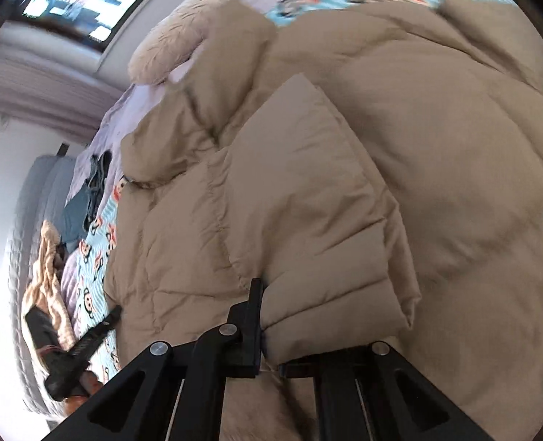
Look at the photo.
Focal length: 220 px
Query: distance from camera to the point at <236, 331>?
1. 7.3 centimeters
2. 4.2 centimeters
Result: 1.
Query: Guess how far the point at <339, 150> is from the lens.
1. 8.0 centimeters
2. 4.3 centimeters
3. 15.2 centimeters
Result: 1.
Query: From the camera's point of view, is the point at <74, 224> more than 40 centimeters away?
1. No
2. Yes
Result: 2.
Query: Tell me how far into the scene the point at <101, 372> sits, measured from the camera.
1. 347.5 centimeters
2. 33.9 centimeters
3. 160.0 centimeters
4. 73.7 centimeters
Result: 2.
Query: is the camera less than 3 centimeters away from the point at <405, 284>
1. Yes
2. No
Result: 2.
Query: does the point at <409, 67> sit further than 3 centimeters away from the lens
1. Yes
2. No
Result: 1.
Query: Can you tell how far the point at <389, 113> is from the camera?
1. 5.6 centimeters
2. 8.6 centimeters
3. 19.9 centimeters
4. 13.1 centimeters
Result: 2.
